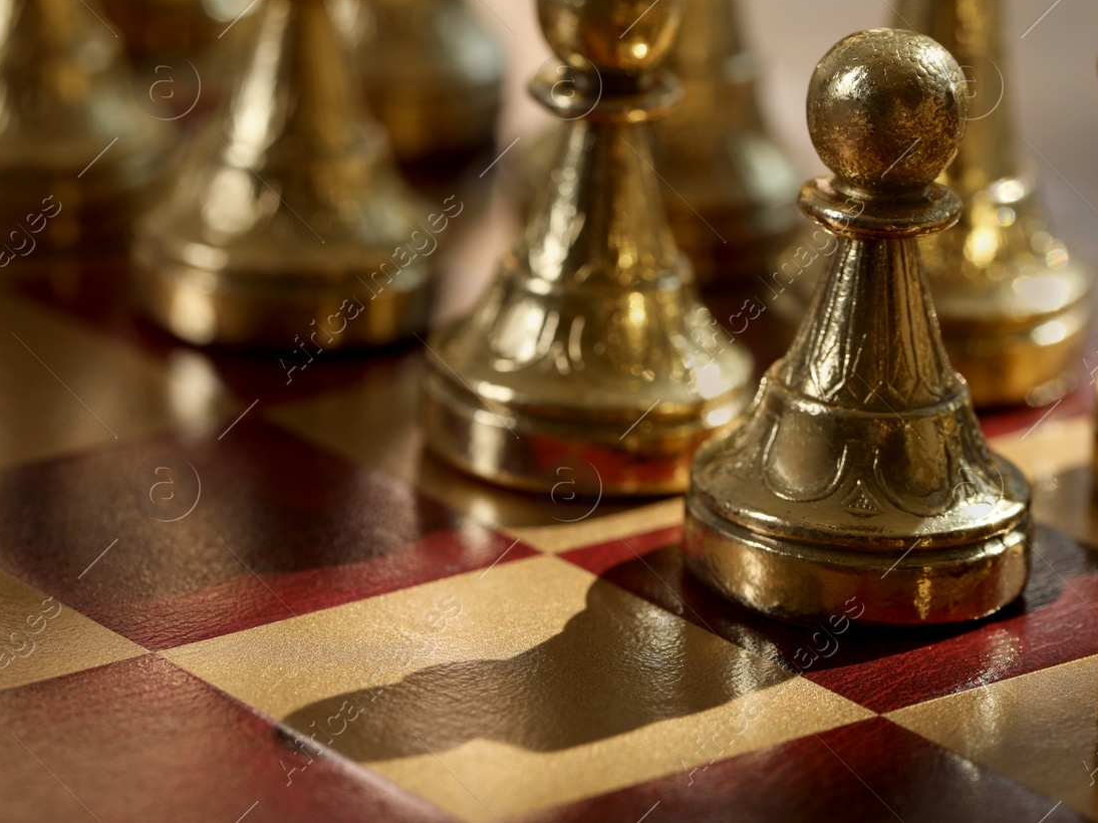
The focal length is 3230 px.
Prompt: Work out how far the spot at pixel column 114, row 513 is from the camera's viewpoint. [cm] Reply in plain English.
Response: From where the picture was taken, the spot at pixel column 114, row 513 is about 28 cm away.

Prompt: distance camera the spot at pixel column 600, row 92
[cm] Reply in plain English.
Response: The distance between the lens and the spot at pixel column 600, row 92 is 28 cm.

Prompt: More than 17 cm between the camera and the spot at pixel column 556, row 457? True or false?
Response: true

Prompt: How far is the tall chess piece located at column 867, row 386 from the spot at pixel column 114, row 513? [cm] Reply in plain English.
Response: Going straight from the tall chess piece located at column 867, row 386 to the spot at pixel column 114, row 513 covers 7 cm.

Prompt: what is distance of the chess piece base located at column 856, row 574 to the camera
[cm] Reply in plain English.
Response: The camera depth at the chess piece base located at column 856, row 574 is 25 cm.

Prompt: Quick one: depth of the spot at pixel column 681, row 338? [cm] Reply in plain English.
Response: The photo places the spot at pixel column 681, row 338 at a depth of 28 cm.

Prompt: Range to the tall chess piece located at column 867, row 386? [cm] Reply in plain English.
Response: The tall chess piece located at column 867, row 386 is at a depth of 26 cm.

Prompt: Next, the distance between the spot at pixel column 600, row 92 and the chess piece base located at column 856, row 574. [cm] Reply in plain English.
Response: The spot at pixel column 600, row 92 and the chess piece base located at column 856, row 574 are 5 cm apart.

